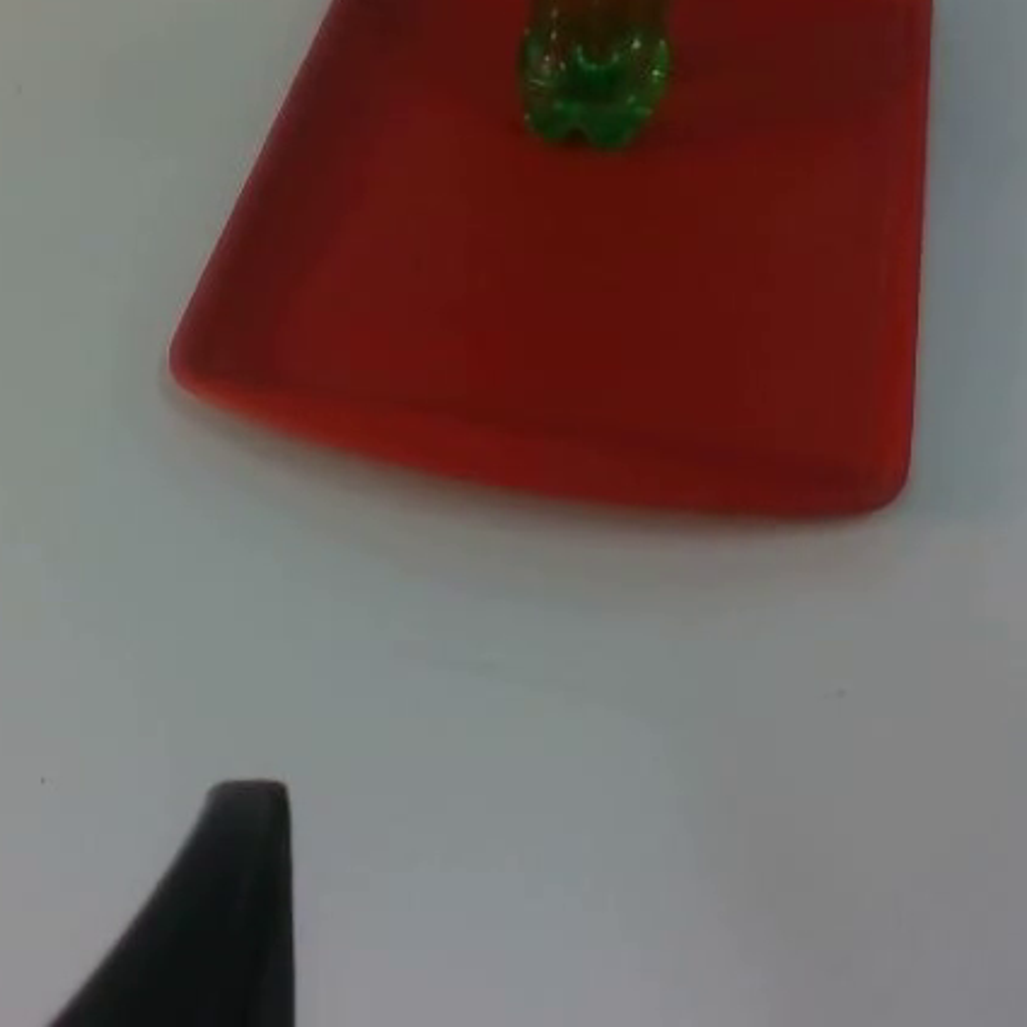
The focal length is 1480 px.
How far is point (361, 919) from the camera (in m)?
0.407
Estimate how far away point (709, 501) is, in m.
0.473
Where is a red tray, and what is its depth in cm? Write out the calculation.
Pixel: (675, 320)
Endpoints: (257, 165), (921, 200)
Apparent size = sqrt((921 - 257)**2 + (200 - 165)**2) = 665 px
Actual size ~ 25.7 cm
Depth = focal length * actual size / apparent size = 1480 * 25.7 / 665 = 57.2 cm
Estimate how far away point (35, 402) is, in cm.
53.4
